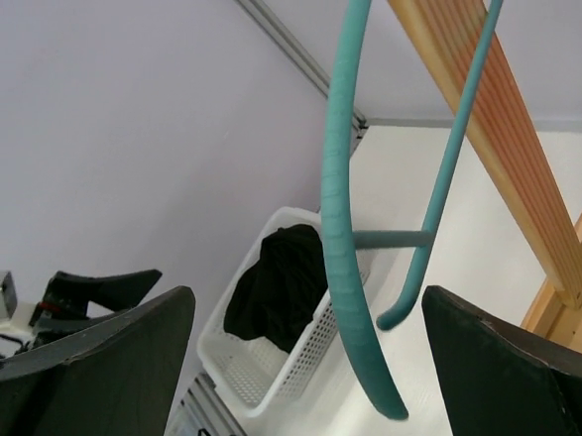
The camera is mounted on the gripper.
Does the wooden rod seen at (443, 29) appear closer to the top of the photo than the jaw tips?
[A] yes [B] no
A

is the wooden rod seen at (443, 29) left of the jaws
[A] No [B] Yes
A

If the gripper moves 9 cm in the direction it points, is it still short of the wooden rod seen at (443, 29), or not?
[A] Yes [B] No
A

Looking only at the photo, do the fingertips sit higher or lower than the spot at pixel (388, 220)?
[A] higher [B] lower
B

